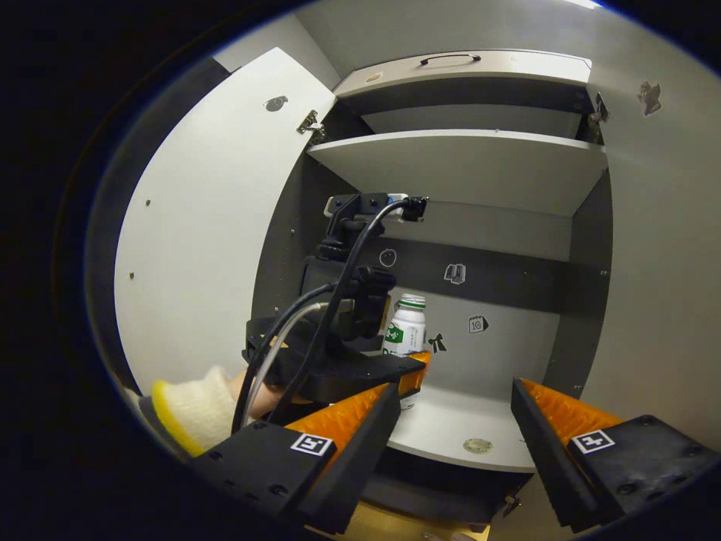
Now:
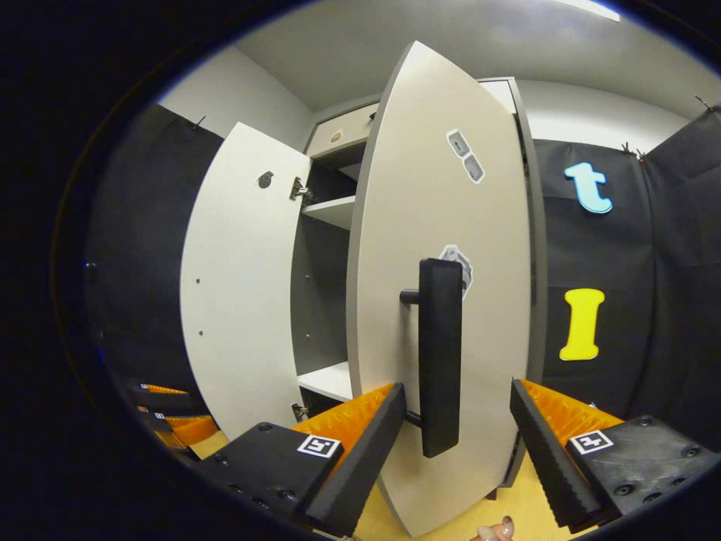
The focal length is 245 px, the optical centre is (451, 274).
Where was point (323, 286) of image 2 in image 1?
[310, 249]
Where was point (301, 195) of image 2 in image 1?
[312, 130]
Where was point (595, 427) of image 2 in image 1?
on the gripper
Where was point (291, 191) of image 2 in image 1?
[301, 124]
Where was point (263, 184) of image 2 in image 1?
[271, 107]
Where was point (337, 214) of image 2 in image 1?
[352, 158]
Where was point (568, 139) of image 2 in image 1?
hidden
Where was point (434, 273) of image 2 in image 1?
moved
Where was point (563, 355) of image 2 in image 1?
hidden
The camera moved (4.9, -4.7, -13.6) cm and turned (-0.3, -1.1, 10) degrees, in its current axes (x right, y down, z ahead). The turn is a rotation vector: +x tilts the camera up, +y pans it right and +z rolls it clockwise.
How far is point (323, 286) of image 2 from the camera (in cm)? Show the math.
In image 1: (310, 249)
Lens distortion: too large to triangulate
Depth by eye ≈ 56.8 cm
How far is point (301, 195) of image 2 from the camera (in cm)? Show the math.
In image 1: (312, 130)
Lens distortion: too large to triangulate
Depth by eye ≈ 46.8 cm
